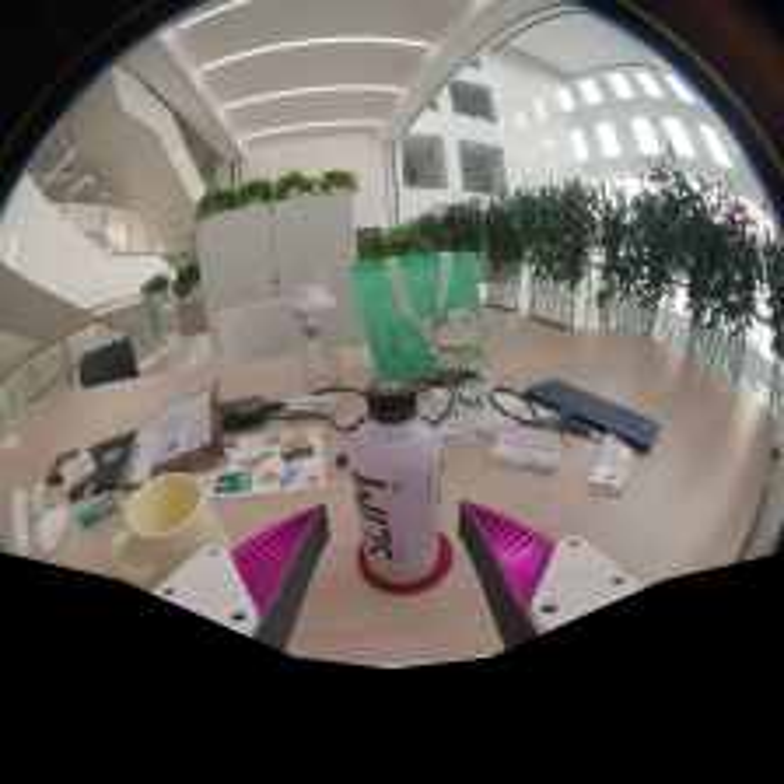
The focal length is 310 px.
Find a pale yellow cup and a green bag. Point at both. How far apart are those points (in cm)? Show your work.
Pale yellow cup: at (162, 519), depth ~ 22.1 cm
Green bag: at (421, 309), depth ~ 57.9 cm
Gap across the image ~ 41.0 cm
Depth gap = 57.9 - 22.1 = 35.8 cm
Distance = sqrt(gap across the image**2 + depth gap**2) = sqrt(41.0**2 + 35.8**2) = 54.4 cm
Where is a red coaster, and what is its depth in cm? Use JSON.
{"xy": [400, 589], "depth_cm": 21.8}
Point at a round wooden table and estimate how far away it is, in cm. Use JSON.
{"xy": [596, 526], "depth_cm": 24.7}
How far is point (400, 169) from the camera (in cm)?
493.0
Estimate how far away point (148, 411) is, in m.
0.56
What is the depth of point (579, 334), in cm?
108.8
